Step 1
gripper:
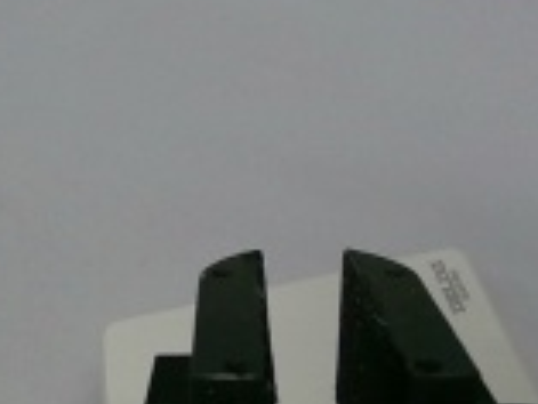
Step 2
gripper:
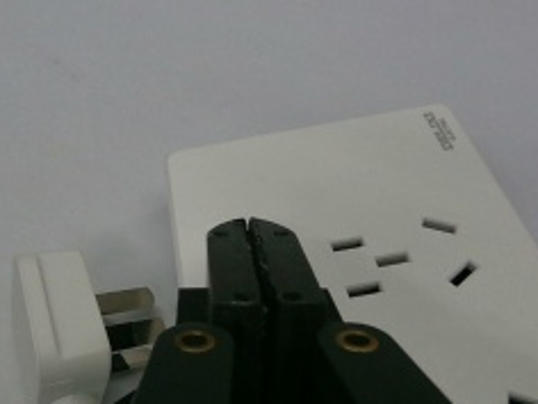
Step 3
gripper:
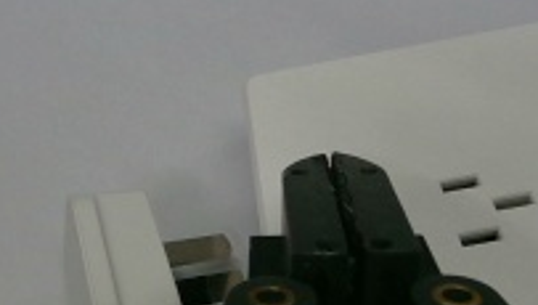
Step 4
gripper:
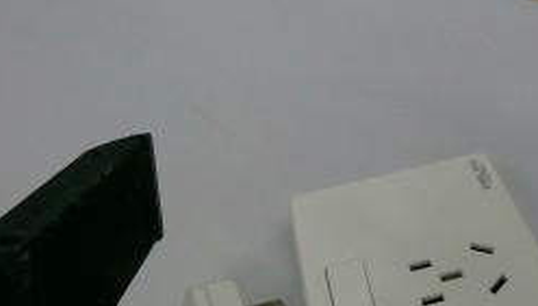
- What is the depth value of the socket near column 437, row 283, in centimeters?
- around 16 cm
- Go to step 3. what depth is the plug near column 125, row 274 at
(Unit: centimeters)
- around 11 cm
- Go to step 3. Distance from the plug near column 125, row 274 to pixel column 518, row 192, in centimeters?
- around 8 cm
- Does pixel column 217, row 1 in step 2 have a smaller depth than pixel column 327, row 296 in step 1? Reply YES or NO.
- NO
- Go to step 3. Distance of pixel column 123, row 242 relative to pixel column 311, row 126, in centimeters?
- around 5 cm
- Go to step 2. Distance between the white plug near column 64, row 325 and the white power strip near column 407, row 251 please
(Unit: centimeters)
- around 8 cm
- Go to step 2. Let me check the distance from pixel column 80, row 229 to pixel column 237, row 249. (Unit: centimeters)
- around 9 cm
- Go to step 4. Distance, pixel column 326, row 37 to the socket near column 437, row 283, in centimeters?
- around 18 cm
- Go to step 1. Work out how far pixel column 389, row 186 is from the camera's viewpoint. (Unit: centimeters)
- around 22 cm
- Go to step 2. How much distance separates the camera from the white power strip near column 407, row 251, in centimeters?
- around 12 cm
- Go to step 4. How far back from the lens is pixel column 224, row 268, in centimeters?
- around 21 cm
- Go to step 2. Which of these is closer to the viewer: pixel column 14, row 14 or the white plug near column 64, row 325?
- the white plug near column 64, row 325
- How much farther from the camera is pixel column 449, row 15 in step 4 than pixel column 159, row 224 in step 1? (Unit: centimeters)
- 6 cm
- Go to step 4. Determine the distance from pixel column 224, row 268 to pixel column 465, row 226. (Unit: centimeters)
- around 10 cm
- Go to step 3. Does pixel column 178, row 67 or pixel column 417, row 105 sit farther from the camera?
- pixel column 178, row 67
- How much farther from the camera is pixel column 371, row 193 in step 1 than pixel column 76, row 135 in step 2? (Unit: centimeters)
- 4 cm
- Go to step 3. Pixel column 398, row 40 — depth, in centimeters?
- around 18 cm
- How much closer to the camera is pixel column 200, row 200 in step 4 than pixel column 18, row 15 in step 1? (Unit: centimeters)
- 9 cm
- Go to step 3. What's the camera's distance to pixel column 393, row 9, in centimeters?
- around 19 cm
